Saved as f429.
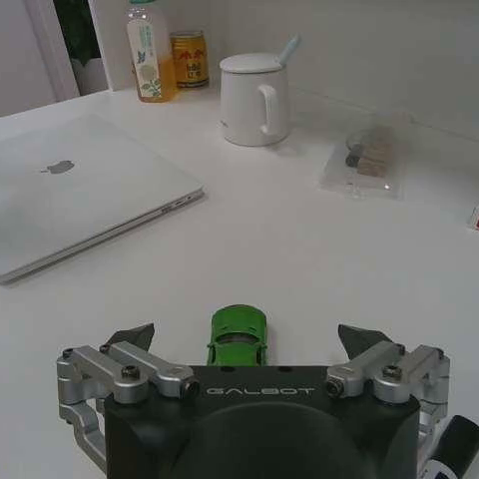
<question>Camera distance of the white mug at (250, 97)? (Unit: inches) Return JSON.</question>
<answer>{"result_in": 17.3}</answer>
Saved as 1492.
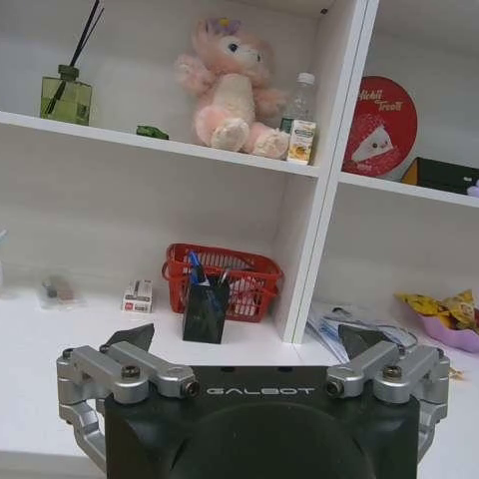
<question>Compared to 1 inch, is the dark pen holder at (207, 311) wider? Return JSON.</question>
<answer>{"result": true}</answer>
